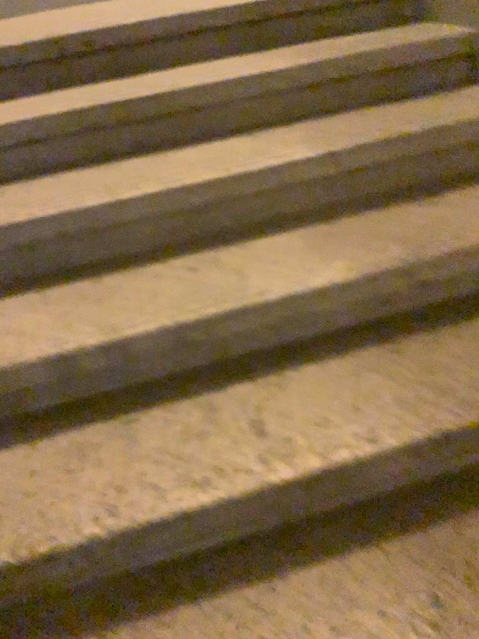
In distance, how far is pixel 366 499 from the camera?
3.26 feet

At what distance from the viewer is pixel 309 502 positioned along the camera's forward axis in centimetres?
98

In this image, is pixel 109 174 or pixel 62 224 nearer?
pixel 62 224

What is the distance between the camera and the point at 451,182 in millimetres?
1451

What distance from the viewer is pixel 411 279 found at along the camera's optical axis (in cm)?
123

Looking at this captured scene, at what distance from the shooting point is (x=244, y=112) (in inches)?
62.4

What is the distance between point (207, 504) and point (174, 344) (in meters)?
0.33

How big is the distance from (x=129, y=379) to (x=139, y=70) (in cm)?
110

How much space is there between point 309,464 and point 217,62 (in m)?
1.28

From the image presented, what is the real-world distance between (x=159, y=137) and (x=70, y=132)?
247 millimetres

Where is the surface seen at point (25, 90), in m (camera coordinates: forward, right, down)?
(1.68, -0.67, -0.69)

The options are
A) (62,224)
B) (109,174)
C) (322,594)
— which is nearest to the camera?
(322,594)

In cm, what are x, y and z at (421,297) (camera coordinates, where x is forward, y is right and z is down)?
(125, 42, -4)

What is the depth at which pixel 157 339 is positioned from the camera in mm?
1077

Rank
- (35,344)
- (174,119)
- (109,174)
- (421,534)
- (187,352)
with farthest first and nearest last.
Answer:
1. (174,119)
2. (109,174)
3. (187,352)
4. (35,344)
5. (421,534)

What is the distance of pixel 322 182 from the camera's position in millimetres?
1417

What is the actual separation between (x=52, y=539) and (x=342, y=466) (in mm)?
496

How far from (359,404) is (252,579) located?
0.36 meters

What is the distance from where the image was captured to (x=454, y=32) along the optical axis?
162cm

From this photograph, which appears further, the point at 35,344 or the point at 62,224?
the point at 62,224

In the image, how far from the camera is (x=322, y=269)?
1.17 metres

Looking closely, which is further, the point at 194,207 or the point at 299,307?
the point at 194,207

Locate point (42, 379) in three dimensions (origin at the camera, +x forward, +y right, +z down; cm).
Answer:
(111, -40, 14)
